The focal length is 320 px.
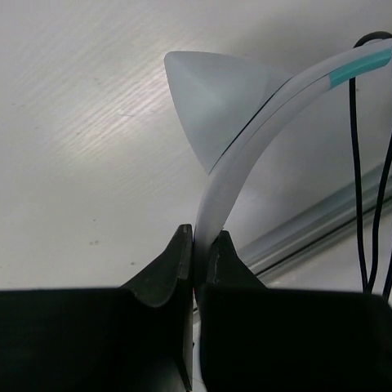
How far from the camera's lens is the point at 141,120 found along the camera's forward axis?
256 millimetres

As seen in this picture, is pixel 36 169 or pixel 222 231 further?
pixel 36 169

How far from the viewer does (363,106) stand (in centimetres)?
23.8

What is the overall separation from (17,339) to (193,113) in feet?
0.34

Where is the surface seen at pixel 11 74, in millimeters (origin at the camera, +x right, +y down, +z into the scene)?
(-139, -91, 250)

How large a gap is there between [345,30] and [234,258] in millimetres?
202

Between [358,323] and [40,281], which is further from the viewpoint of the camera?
[40,281]

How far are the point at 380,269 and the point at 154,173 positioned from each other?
22.2 centimetres

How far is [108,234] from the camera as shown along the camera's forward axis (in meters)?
0.30

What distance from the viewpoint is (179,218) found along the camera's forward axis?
0.938 ft

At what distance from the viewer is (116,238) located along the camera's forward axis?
0.981ft

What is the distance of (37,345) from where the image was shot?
3.5 cm

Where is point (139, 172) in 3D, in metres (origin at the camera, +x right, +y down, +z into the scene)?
(-0.047, -0.019, 0.273)

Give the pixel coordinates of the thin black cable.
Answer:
[382,187]

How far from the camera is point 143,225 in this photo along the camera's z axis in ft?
0.95

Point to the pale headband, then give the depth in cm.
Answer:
[240, 159], 11.3 cm

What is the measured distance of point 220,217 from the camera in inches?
4.81

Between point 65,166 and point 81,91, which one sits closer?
point 81,91

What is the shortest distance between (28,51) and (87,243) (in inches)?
6.44
